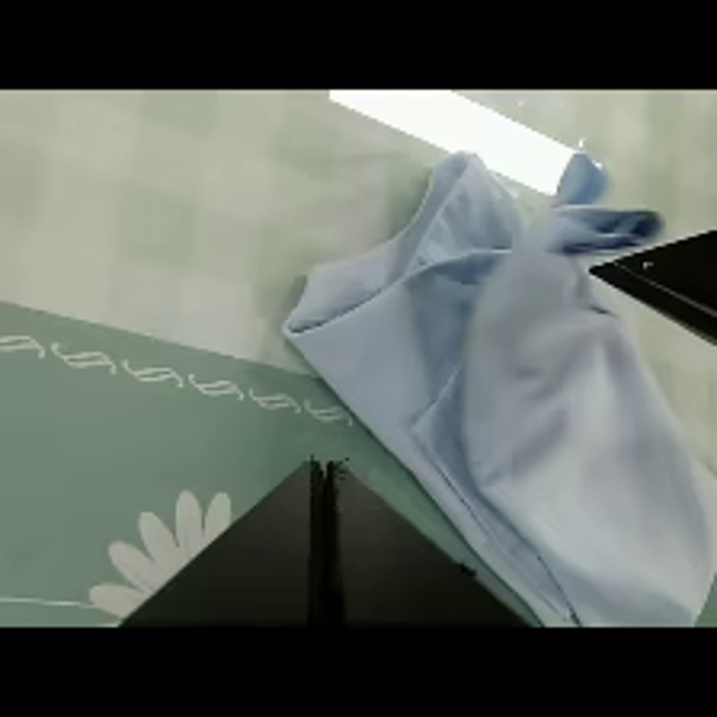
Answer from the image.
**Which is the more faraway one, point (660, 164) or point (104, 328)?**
Of point (660, 164) and point (104, 328), the one sitting further away is point (660, 164).

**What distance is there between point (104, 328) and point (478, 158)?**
Between point (104, 328) and point (478, 158), the distance is 27.7 cm.

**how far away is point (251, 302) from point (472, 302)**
The 3D distance between point (472, 302) and point (251, 302) comes to 15.3 cm.

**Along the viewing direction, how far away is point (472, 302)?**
The z-distance from the camera to point (472, 302) is 49.6 cm.

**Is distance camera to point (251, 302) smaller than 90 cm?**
yes

